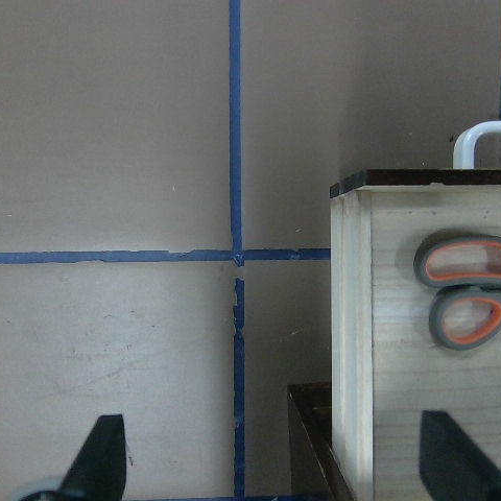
how to center the jaws on the scissors at (486, 291)? left or right, up or down, how much
No need to be exact.
Right by 16 cm; up by 1 cm
How far back from the lens is the scissors at (486, 291)? No need to be exact.
33 cm
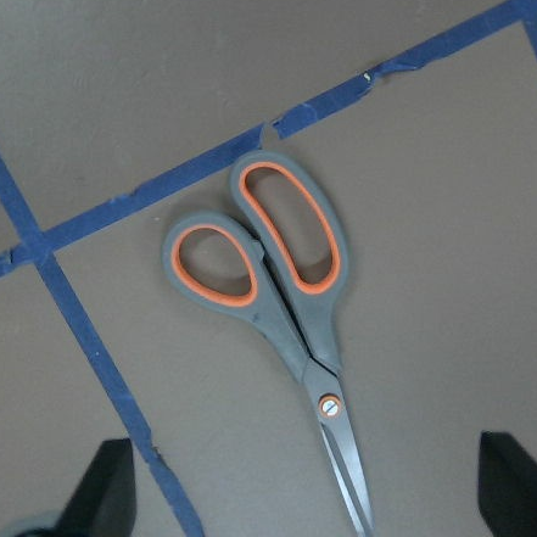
How far back from the lens is the scissors at (289, 308)? No need to be exact.
26 cm
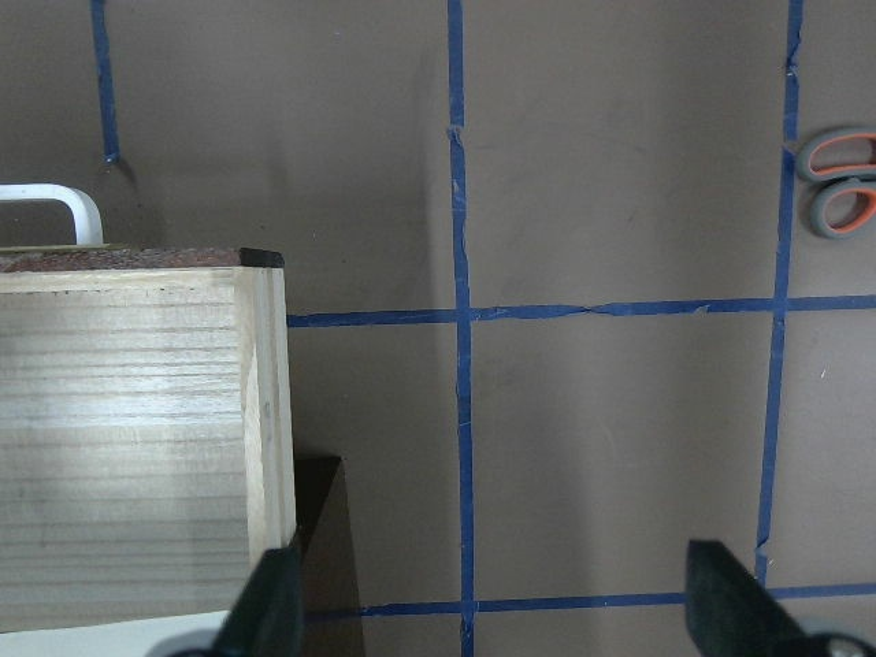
How far back from the lens is the scissors at (856, 177)? No need to be exact.
46 cm
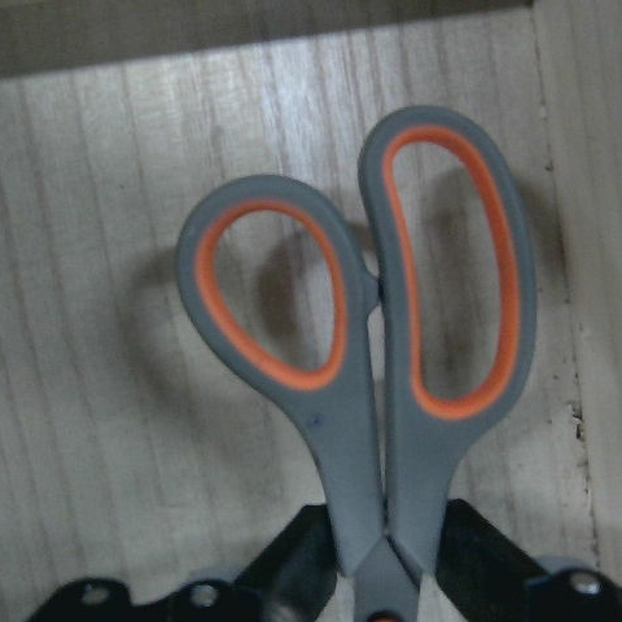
How far back from the lens is the scissors at (384, 528)? No need to be exact.
13 cm
